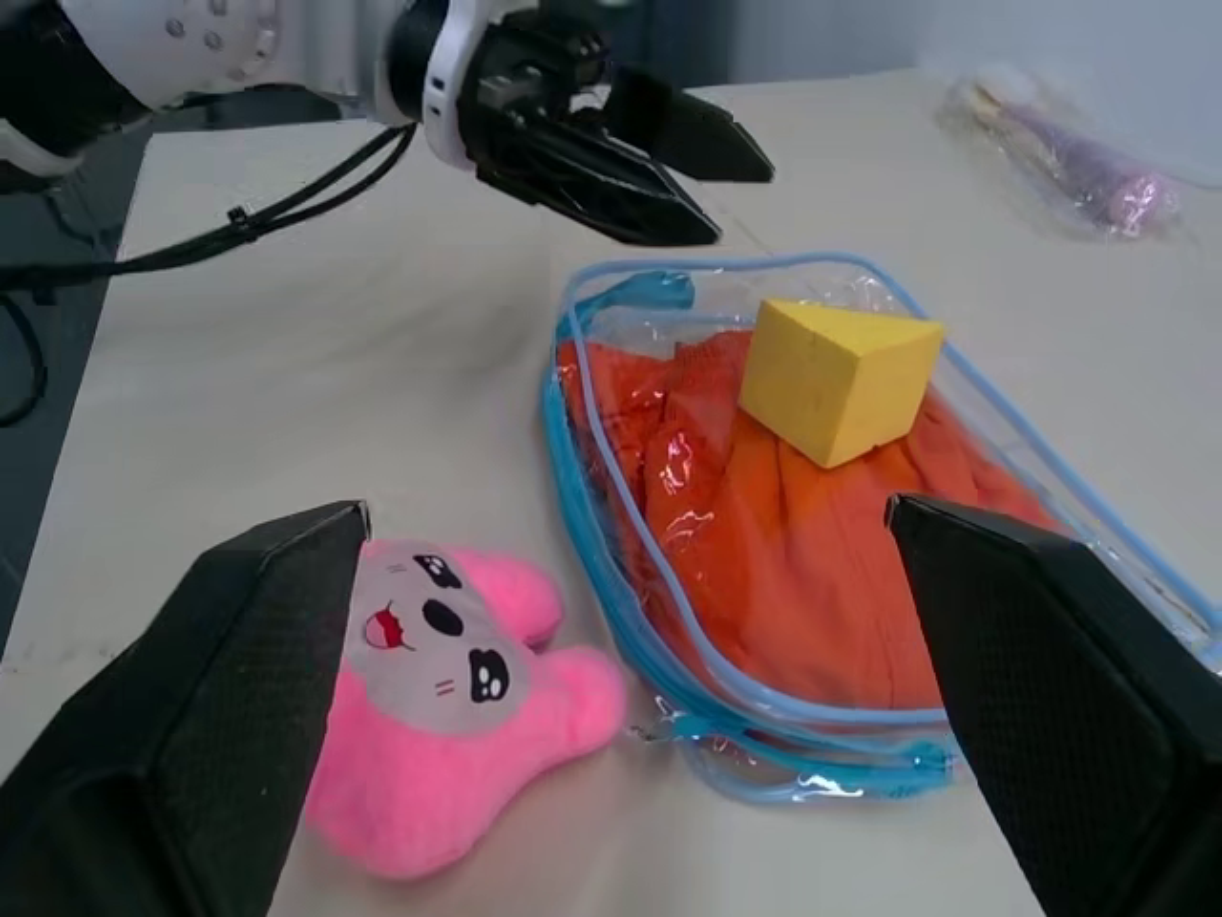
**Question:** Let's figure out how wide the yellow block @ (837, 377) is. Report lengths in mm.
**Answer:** 69

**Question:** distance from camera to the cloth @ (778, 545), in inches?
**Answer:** 10.0

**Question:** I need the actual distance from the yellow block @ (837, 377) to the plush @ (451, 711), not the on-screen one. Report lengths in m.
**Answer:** 0.170

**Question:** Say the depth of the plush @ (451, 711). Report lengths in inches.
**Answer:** 7.2

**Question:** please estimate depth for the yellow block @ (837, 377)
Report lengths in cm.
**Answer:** 26.4

